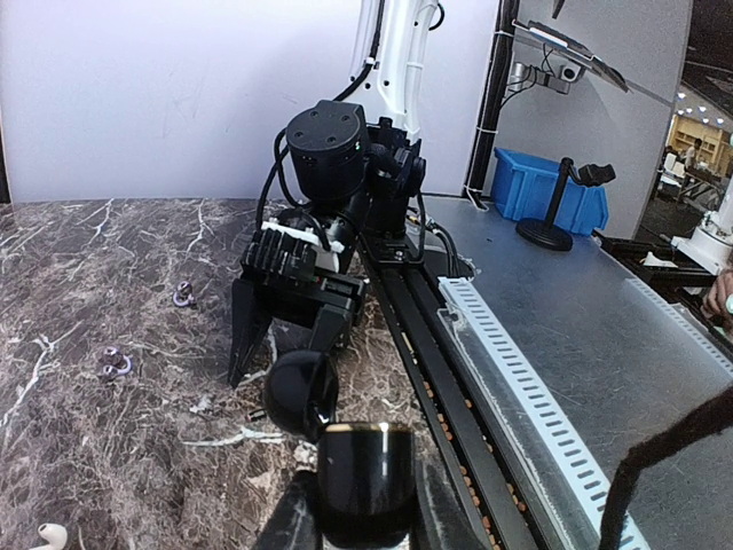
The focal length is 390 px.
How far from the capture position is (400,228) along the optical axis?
0.543m

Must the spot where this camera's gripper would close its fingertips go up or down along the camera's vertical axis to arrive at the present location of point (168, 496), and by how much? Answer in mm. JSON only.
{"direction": "down", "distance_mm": 83}

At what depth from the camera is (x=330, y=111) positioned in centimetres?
29.0

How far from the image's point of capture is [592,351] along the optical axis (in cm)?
38.1

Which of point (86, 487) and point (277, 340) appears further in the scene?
point (277, 340)

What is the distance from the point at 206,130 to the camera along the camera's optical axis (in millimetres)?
641

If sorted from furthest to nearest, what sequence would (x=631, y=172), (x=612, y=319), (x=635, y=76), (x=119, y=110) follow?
(x=631, y=172), (x=635, y=76), (x=119, y=110), (x=612, y=319)

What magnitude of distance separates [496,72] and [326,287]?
2.031ft

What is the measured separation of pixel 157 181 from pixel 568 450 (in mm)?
754

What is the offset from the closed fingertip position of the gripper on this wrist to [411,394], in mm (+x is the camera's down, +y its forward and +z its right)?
(42, 217, 42)

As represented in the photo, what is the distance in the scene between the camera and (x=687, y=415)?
29.5 centimetres

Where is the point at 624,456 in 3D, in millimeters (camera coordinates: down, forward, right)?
(151, 254, 225)

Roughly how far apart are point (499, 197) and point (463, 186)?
85mm

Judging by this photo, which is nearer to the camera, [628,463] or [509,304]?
[628,463]

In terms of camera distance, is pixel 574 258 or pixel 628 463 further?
pixel 574 258

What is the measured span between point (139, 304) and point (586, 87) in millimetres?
1168

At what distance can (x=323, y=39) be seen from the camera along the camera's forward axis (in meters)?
0.596

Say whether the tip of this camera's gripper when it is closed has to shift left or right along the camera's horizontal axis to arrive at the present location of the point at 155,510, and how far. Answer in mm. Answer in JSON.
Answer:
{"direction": "left", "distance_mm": 126}

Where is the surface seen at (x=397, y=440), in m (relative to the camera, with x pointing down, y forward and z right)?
(0.034, 0.076, 0.008)

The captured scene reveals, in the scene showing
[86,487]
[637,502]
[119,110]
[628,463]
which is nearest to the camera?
[86,487]

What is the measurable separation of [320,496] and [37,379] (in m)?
0.318

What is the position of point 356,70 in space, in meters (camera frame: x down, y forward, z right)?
(-0.201, 0.348, 0.000)

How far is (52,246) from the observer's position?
0.430m

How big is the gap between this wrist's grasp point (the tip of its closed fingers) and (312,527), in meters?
0.025

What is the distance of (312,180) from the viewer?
0.291 meters

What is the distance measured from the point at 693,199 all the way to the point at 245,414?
6766mm

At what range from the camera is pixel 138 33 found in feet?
1.716
